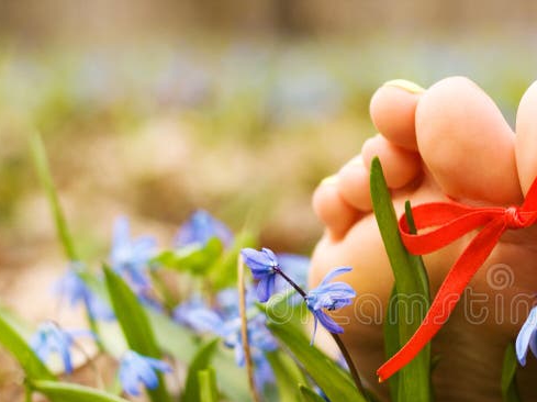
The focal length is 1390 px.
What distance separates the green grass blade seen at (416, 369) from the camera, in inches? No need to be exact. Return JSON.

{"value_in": 16}

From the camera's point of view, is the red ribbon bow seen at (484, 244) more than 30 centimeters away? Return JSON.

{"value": true}

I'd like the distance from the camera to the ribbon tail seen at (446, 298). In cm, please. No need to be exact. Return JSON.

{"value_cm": 41}

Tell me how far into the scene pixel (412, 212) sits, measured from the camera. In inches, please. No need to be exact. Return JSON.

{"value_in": 17}

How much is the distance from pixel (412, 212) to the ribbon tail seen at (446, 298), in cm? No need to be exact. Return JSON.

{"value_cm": 3}

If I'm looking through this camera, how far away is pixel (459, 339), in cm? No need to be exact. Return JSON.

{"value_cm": 44}

